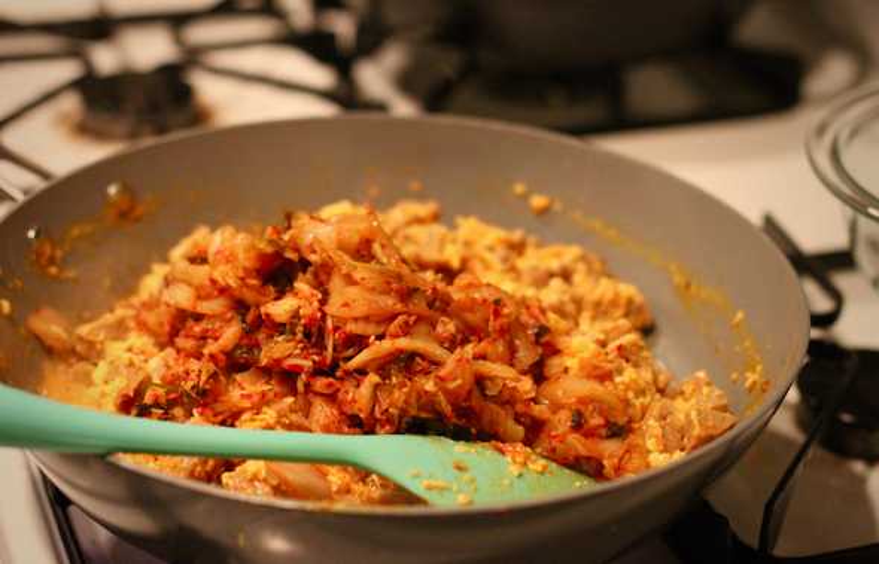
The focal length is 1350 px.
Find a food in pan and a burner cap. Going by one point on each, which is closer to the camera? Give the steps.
Food in pan: pixel (386, 350), depth: about 48.8 cm
Burner cap: pixel (137, 103), depth: about 76.3 cm
Comparison: 48.8 < 76.3
Answer: food in pan
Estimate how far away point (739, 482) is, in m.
0.52
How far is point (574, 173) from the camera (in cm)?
61.9
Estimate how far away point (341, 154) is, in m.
0.64
